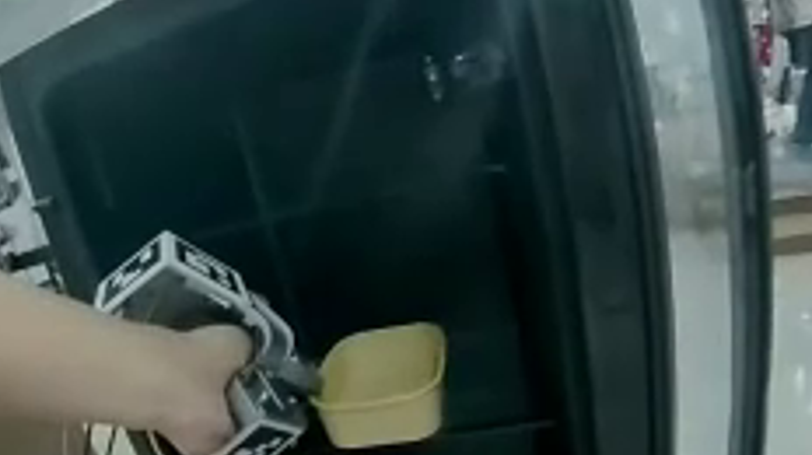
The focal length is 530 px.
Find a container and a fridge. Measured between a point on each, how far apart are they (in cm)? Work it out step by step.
Container: pixel (407, 400), depth ≈ 41.9 cm
Fridge: pixel (470, 103), depth ≈ 34.9 cm
Offset in the image plane ≈ 22.0 cm
Depth offset = 41.9 - 34.9 = 7.0 cm
Distance = sqrt(offset in the image plane^2 + depth offset^2) = sqrt(22.0^2 + 7.0^2) = 23.1 cm
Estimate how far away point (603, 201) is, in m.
0.249
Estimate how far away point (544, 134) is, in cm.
26.7
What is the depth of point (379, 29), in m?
0.324
